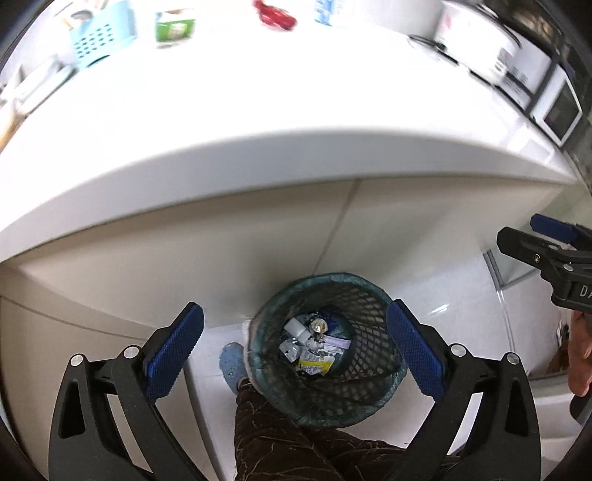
Query: between the spot at pixel (330, 217) and the spot at pixel (393, 224) which is further from camera
Result: the spot at pixel (393, 224)
Query: closer to camera: the spot at pixel (347, 195) or the spot at pixel (342, 393)?
Result: the spot at pixel (347, 195)
Query: distance camera the spot at pixel (249, 107)
(in centimeters)
Result: 10 centimeters
Query: More than 20 centimeters between the camera and the spot at pixel (400, 160)? Answer yes or no.
Result: no
Query: Not the pixel distance, the real one: how far is the spot at pixel (342, 393) from the spot at pixel (400, 160), in centimeters?
Result: 44 centimeters
Query: How far away does the spot at pixel (298, 168) sit from the point where this was shot, in centimeters?
Result: 12 centimeters
Query: Determine the distance from the spot at pixel (393, 224) to the spot at pixel (249, 107). (in centimeters)
Result: 23 centimeters
